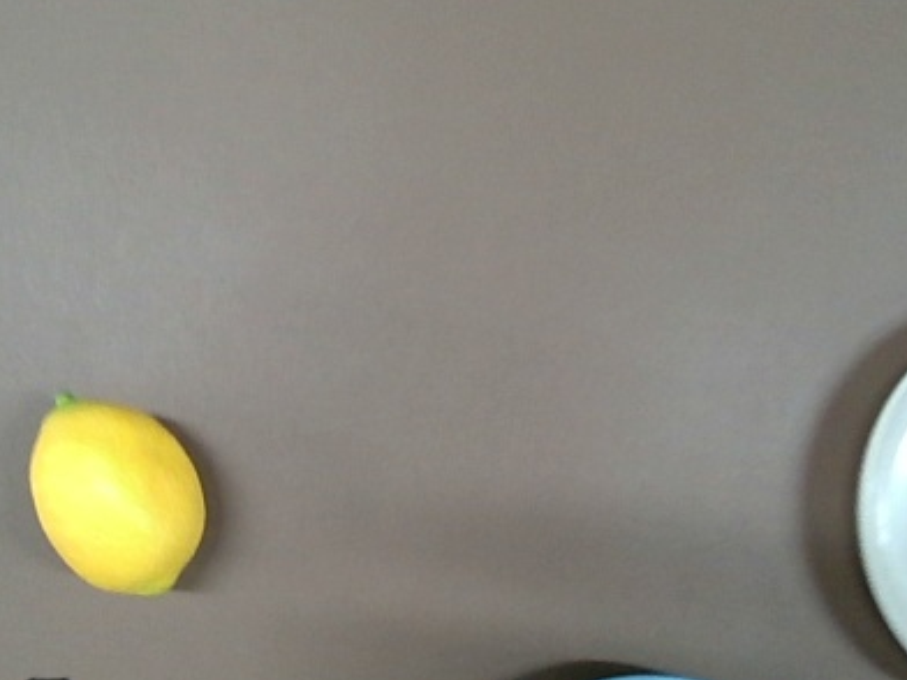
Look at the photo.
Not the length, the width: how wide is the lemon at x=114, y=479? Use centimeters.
6.5
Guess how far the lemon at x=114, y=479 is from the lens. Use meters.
0.327
